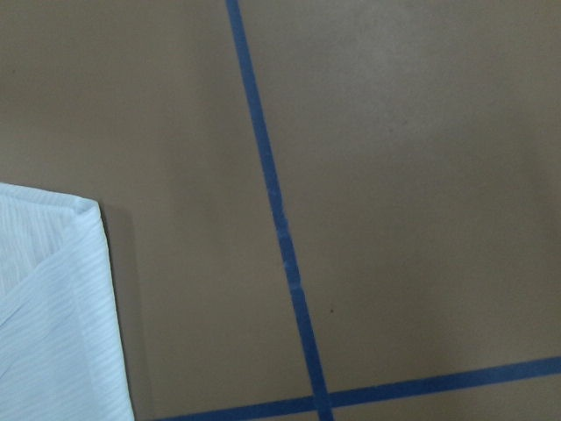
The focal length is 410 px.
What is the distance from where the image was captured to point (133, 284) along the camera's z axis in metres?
0.318

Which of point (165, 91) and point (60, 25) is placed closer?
point (165, 91)

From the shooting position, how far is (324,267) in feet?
0.923

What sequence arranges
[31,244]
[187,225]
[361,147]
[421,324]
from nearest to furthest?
[421,324] < [361,147] < [187,225] < [31,244]

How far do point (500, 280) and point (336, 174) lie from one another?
0.409 ft

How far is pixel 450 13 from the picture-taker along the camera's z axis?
0.904ft

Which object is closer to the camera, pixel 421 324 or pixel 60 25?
pixel 421 324

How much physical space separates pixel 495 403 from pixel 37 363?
0.342 metres

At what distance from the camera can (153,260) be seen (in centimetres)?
31.5

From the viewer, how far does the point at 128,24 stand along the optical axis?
0.341m

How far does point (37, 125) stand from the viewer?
1.167 feet

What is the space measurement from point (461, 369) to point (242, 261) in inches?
6.32

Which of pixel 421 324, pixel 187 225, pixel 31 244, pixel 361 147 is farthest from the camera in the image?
pixel 31 244

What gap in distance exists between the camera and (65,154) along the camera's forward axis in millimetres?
346

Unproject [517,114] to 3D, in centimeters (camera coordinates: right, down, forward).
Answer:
(15.1, -6.1, 25.9)

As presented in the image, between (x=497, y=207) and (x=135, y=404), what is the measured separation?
0.294m

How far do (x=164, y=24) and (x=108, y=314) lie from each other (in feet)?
0.771

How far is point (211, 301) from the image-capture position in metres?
0.300

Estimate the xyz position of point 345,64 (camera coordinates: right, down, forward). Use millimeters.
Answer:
(46, -104, 291)

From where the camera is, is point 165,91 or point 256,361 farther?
point 165,91

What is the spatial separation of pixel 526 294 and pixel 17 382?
1.282 feet

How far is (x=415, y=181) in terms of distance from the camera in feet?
0.890

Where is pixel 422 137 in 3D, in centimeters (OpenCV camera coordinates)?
(9.5, -4.8, 27.3)
